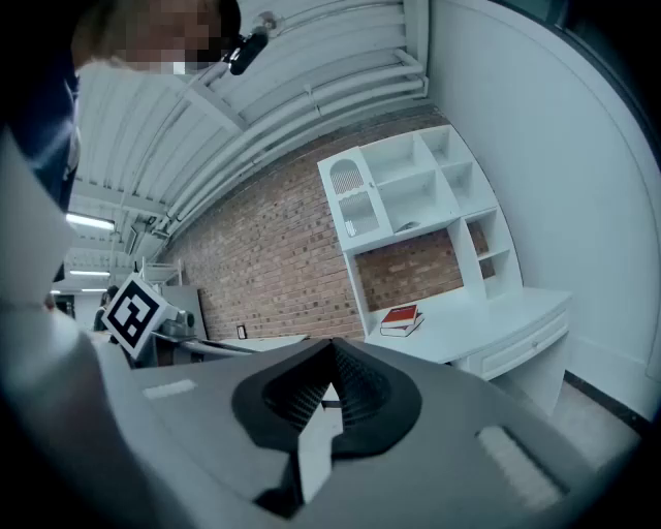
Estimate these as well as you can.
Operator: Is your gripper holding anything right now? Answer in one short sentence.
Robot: No, the gripper doesn't appear to be holding anything.
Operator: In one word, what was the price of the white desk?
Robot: Unknown
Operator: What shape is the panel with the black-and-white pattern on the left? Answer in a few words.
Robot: Square, tilted at an angle.
Operator: What's the front-to-back distance from the spot @ (402, 319) to the spot at (366, 304), relative to the camera?
Robot: 13.5 inches
